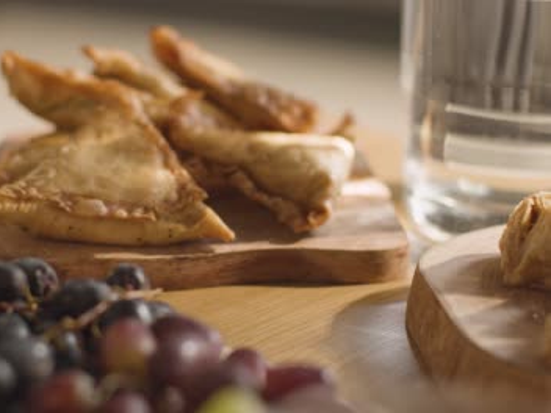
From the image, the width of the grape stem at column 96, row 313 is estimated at 0.3cm.
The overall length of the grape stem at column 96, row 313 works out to 4.5cm.
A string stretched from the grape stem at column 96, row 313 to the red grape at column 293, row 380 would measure 8.0cm.
